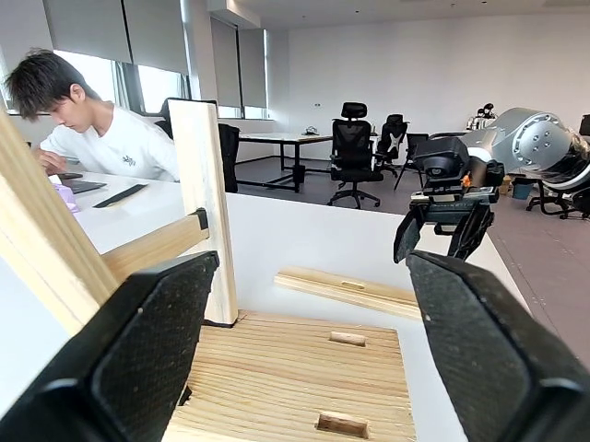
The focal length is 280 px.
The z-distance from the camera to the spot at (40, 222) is 12.1 cm.
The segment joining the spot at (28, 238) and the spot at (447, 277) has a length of 16.5 cm.
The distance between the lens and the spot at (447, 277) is 7.2 cm.
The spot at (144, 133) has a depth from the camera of 100.0 cm.
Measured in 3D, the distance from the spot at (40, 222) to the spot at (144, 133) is 105.8 cm.
